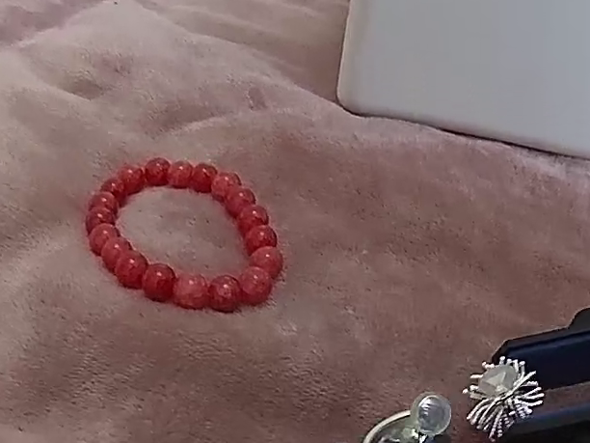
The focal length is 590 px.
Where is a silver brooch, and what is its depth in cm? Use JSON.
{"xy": [505, 392], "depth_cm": 14.4}
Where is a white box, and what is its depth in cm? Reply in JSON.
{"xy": [489, 21], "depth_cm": 22.2}
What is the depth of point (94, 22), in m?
0.27
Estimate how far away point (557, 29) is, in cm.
22.1
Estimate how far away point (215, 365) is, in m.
0.15
